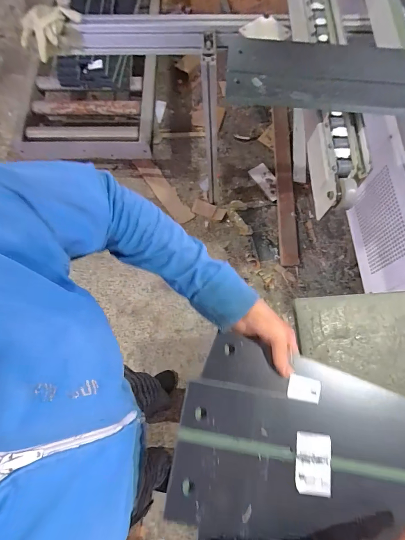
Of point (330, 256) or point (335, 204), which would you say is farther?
point (330, 256)

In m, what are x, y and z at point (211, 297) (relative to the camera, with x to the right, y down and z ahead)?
(0.012, 0.035, 0.388)

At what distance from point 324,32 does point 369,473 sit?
2.766ft

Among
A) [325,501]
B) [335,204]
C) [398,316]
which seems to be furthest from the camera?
[335,204]

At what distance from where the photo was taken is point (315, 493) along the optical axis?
0.339m

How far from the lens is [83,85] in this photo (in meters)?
1.495

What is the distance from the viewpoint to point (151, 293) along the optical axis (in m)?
1.439

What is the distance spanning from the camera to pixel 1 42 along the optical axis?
1.950 metres

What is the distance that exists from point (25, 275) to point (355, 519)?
17.02 inches

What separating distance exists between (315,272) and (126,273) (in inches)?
36.50

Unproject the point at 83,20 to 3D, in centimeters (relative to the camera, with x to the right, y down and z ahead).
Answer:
(-32.6, -68.0, 85.3)

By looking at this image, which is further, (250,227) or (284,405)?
(250,227)

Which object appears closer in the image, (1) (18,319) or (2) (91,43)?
(1) (18,319)

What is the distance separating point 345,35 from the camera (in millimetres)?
900

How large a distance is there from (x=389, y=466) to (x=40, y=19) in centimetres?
125.8

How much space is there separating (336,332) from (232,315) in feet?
0.713

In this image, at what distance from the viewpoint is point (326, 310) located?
50.7 cm

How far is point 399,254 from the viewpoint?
1.070m

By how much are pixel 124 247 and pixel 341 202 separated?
1.373 ft

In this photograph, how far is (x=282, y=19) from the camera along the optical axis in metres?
0.860

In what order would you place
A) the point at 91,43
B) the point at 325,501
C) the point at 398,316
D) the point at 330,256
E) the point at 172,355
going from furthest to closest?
the point at 330,256
the point at 172,355
the point at 91,43
the point at 398,316
the point at 325,501

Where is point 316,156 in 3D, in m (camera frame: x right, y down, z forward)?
(0.242, -0.240, 0.645)

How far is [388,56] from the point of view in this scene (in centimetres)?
64.7
